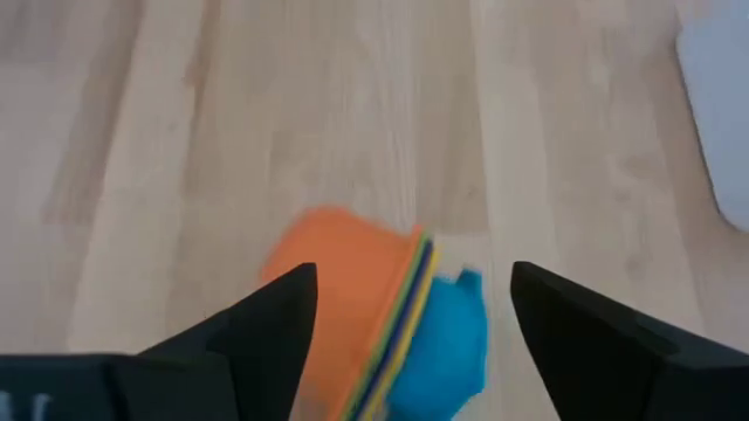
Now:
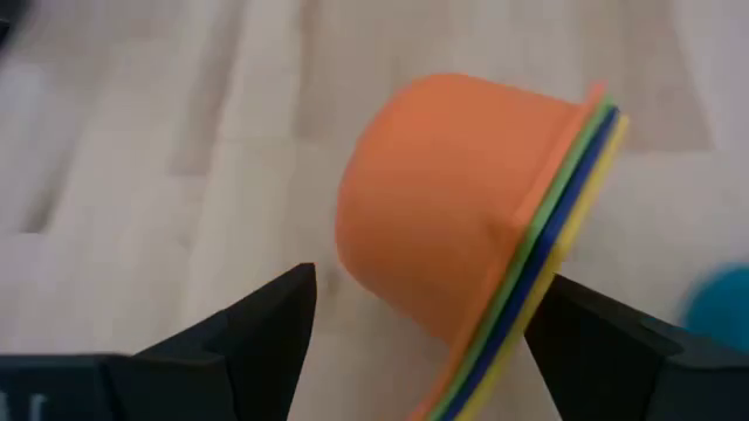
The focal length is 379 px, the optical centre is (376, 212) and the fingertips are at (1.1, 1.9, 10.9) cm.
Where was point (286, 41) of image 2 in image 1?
[177, 97]
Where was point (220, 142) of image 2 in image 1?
[104, 192]
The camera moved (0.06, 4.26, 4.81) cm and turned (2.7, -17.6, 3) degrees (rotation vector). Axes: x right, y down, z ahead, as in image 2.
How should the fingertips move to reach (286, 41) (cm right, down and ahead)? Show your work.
Same point in image 1: (177, 97)
Lens distortion: small
Corrected for the turn = (177, 97) rotated by (-2.7, 17.6, -3) degrees = (305, 133)
Shift in y = 133 - 41 = 92 px
Pixels from centre = 133 - 212 = -79 px
Depth = (focal length * move down - pixels from centre * move ahead) / shift = (379 * 4.26 - (-79) * 4.81) / 92 = (1614.54 - (-379.99)) / 92 = 1994.53 / 92 = 21.7 cm
Right of the camera: about -5.2 cm
Down from the camera: about -9.9 cm
Offset = (right, down, depth) - fingertips = (-5.2, -9.9, 21.7) - (1.1, 1.9, 10.9) = (-6.3, -11.8, 10.8) cm
Between the fingers? no
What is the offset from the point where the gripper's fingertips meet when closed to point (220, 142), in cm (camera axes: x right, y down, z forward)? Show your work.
Same point in image 1: (104, 192)
Lens distortion: small
Corrected for the turn = (104, 192) rotated by (-2.7, 17.6, -3) degrees = (252, 221)
Shift in y = 221 - 142 = 79 px
Pixels from centre = 221 - 212 = 9 px
Depth = (focal length * move down - pixels from centre * move ahead) / shift = (379 * 4.26 - 9 * 4.81) / 79 = (1614.54 - 43.29) / 79 = 1571.25 / 79 = 19.9 cm
Right of the camera: about -8.3 cm
Down from the camera: about -3.8 cm
Offset = (right, down, depth) - fingertips = (-8.3, -3.8, 19.9) - (1.1, 1.9, 10.9) = (-9.4, -5.7, 9.0) cm
Between the fingers? no
